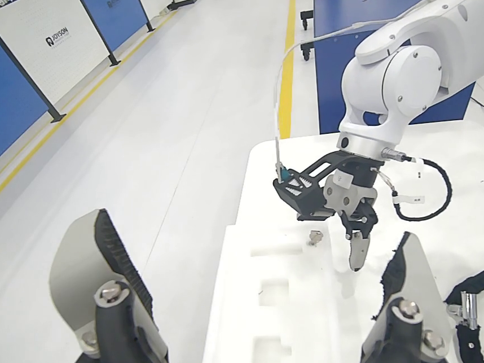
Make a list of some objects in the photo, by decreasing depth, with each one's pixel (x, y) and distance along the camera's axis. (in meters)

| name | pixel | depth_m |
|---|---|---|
| small metal part | [315, 236] | 0.491 |
| small metal part | [468, 300] | 0.369 |

